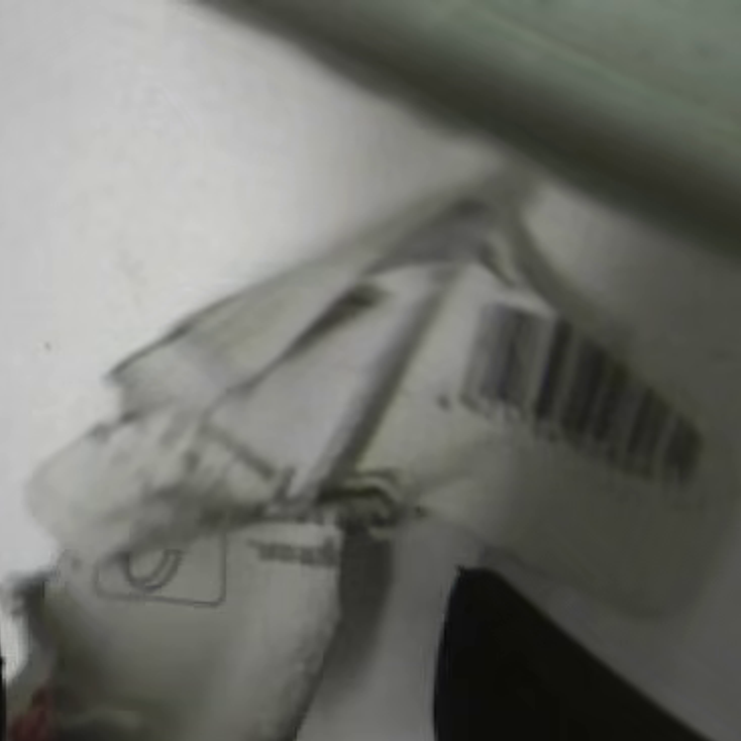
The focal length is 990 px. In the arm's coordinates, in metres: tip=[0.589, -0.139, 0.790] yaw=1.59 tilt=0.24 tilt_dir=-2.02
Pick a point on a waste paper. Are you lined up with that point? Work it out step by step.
Waste paper: at (227, 546)
Where the gripper would land: (233, 624)
Offset right in the image: about -0.001 m
Offset up in the image: about 0.011 m
Image right, in the arm's axes = (cos(yaw), sin(yaw)) = (cos(1.59), sin(1.59)) = (-0.019, 1.000)
Image up, in the arm's axes = (-sin(yaw), cos(yaw)) = (-1.000, -0.019)
Move = offset right * image right + offset up * image up = -0.001 * (-0.019, 1.000) + 0.011 * (-1.000, -0.019) = (-0.011, -0.001) m
Goal = tip + move = (0.589, -0.139) + (-0.011, -0.001) = (0.578, -0.140) m
Distance to move = sqrt((-0.011)^2 + (-0.001)^2) = 0.011 m
Lined up (within 0.02 m)? 0.011 < 0.02, so yes
